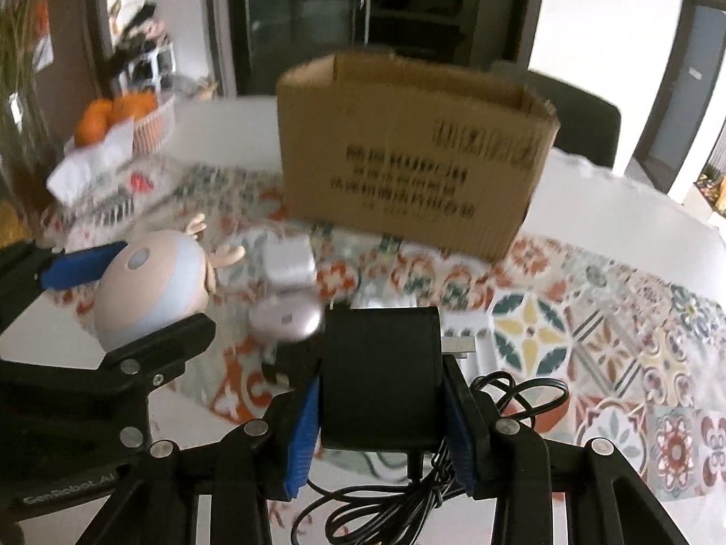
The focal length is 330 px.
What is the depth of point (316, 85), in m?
0.22
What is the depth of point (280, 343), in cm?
22.6
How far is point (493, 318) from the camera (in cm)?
27.6
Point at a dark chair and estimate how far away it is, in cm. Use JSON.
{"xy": [565, 112], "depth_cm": 61.0}
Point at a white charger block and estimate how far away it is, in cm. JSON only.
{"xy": [290, 259], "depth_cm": 26.9}
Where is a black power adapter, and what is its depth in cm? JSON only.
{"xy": [379, 371], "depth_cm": 10.5}
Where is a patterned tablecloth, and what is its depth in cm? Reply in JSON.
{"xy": [614, 340], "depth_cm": 26.4}
